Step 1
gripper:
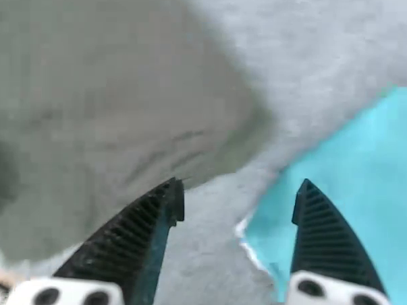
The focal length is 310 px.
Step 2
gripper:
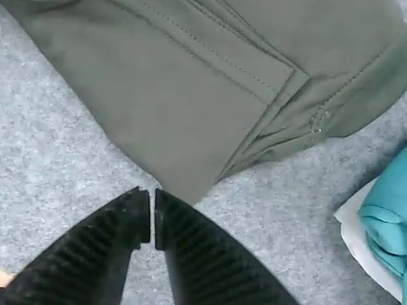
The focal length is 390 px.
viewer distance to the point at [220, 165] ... 205 millimetres
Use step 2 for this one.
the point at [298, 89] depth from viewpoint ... 198 millimetres
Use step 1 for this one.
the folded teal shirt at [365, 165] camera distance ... 184 millimetres
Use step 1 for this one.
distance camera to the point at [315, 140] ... 212 millimetres
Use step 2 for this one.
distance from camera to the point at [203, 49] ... 189 millimetres
